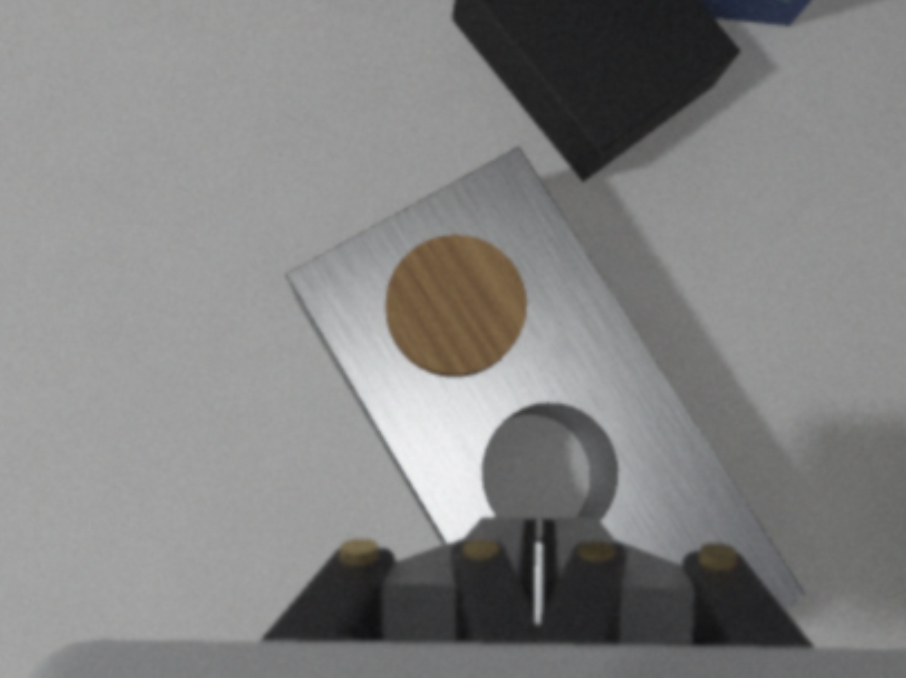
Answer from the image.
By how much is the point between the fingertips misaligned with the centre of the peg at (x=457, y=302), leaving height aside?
61 millimeters
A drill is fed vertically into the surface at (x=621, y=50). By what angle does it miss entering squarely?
0°
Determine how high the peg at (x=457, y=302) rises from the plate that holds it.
9 millimeters
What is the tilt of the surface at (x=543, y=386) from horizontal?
0°
